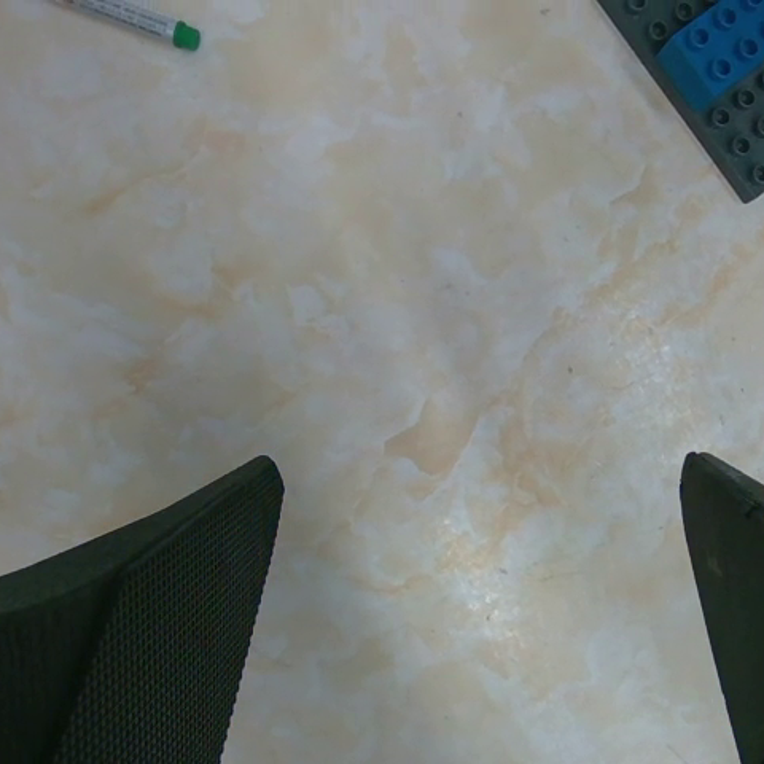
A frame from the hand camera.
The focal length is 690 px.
Question: Is the blue brick located at [744, 48] close enough for the gripper's fingertips, given they can travel 32 centimeters at most? Return a boolean.
Answer: True

Question: To sit in the horizontal centre of the image, should the green marker cap located at [185, 35] move right or left?
Answer: Right.

Question: If the camera-carrying gripper advances 40 centimeters, do the fingertips stop short of the point even with the green marker cap located at [185, 35]? Return a boolean.
Answer: False

